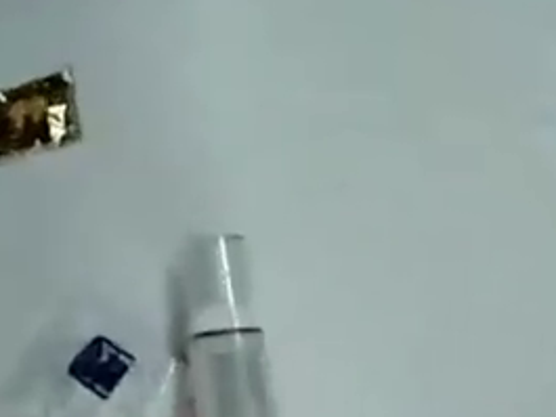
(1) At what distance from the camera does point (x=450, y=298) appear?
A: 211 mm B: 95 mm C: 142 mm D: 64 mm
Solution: A
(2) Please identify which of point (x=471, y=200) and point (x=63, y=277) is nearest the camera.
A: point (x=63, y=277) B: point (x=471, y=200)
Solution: A
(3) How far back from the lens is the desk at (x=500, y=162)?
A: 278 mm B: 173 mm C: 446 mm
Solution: A
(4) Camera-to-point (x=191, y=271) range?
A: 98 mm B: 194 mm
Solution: B
